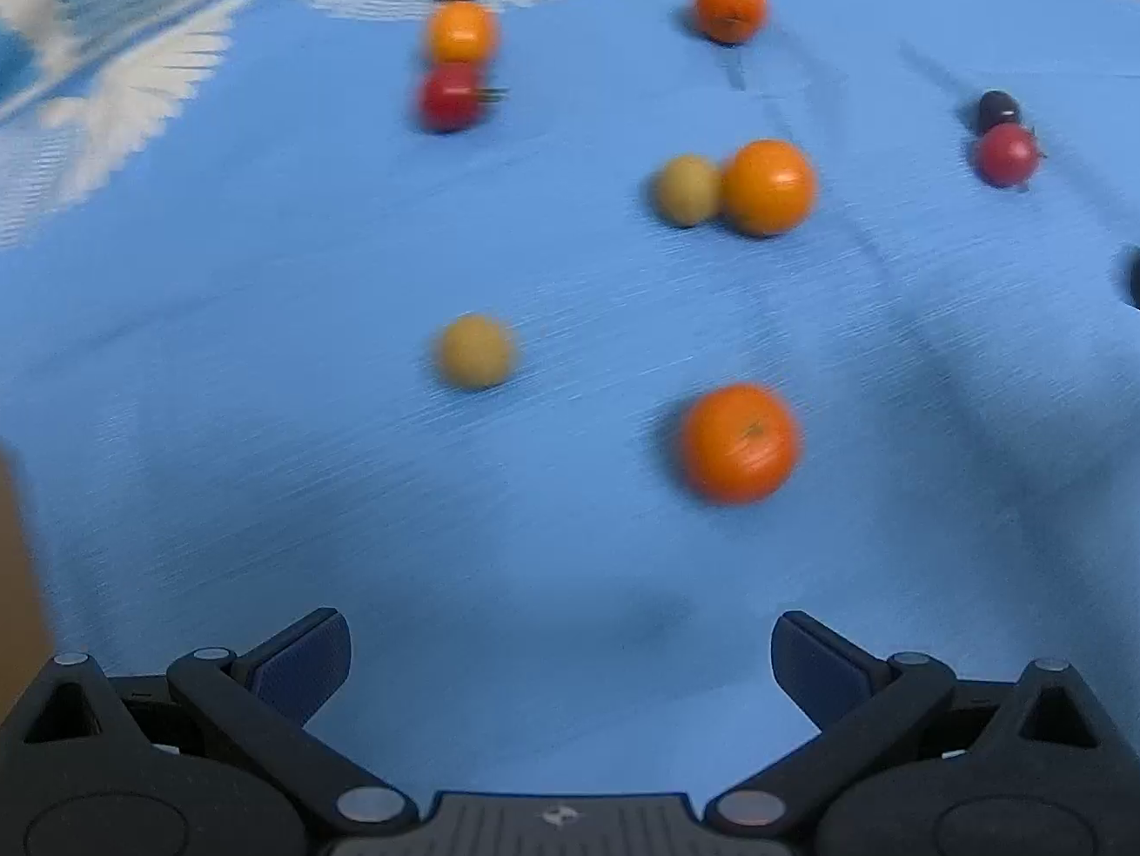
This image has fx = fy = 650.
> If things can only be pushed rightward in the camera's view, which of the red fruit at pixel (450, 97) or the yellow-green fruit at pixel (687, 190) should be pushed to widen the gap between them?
The yellow-green fruit
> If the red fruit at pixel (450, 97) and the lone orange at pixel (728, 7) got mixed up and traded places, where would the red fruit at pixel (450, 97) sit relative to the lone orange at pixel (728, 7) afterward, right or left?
Right
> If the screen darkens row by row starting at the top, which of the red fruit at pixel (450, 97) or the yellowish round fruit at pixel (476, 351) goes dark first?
The red fruit
